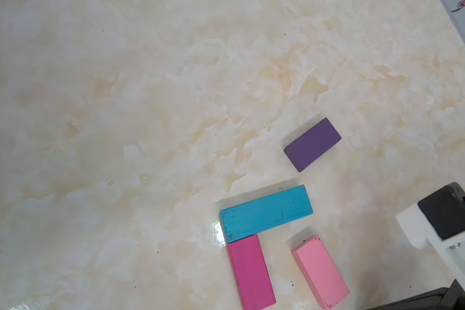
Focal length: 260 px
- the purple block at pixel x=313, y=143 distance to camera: 27.9 cm
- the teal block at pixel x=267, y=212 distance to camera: 24.9 cm
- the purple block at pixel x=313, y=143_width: 2.9 cm
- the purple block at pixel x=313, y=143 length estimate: 6.4 cm
